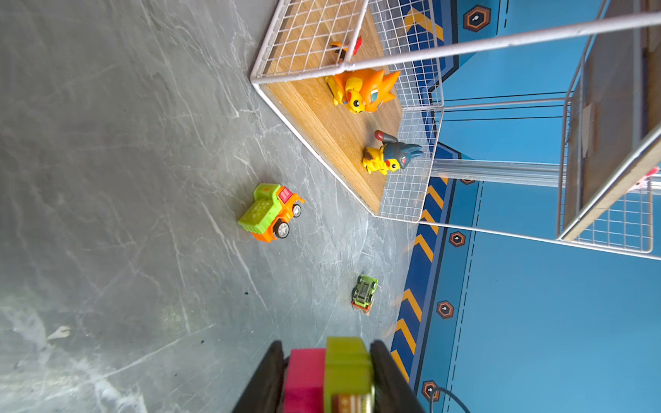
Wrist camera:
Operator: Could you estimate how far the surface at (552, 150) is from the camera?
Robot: 68.5cm
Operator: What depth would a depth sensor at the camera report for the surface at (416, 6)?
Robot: 47.6cm
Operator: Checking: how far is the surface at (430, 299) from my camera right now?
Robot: 75.8cm
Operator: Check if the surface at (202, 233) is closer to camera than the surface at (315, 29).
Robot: yes
